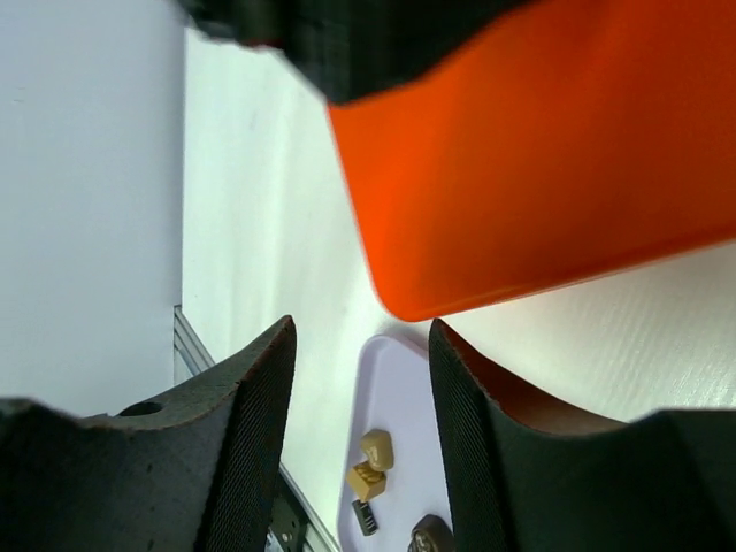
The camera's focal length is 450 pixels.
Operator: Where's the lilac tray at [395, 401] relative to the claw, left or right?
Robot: Right.
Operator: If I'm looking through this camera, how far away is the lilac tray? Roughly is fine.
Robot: About 12 in.
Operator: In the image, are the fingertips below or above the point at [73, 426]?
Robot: Above.
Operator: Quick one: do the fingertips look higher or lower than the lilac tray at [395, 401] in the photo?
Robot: Higher.
